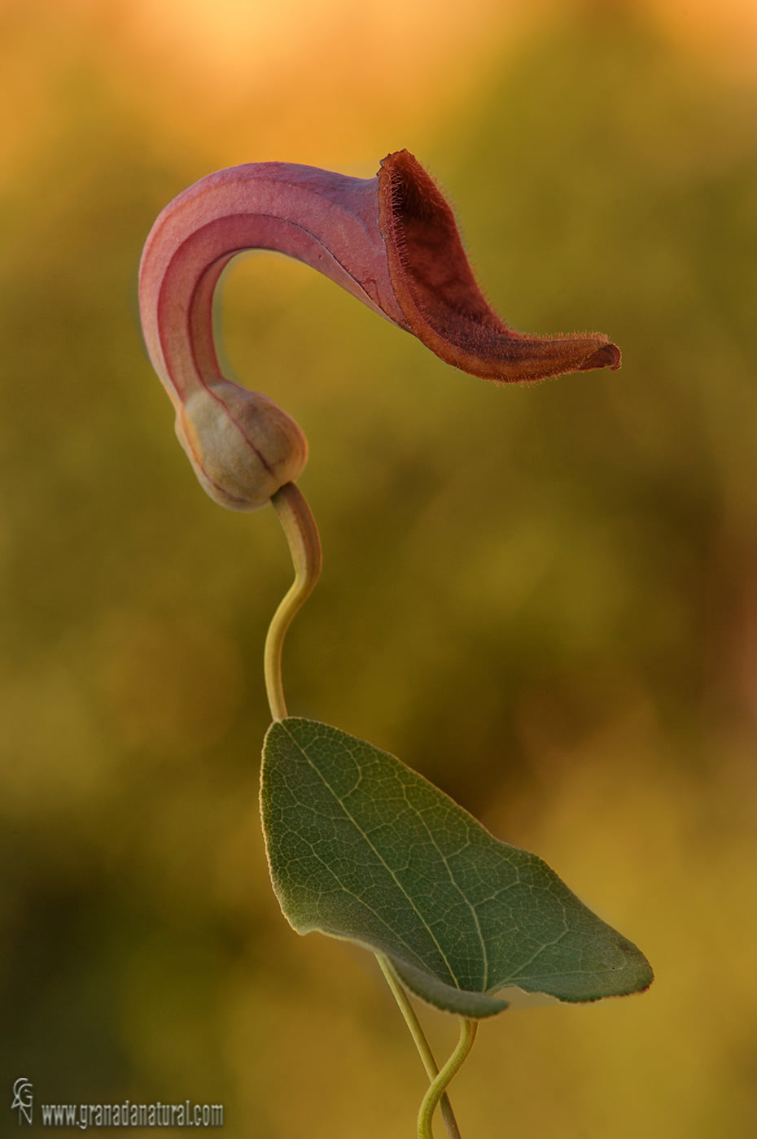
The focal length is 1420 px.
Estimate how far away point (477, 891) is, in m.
0.104
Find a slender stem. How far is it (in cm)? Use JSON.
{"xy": [295, 592], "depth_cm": 10.1}
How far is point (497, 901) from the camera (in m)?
0.103
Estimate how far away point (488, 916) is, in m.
0.102
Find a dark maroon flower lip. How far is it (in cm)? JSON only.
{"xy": [458, 292], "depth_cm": 9.6}
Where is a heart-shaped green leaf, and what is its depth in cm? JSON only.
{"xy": [426, 879], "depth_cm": 10.3}
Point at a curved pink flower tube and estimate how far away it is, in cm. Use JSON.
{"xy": [341, 246], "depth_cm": 9.4}
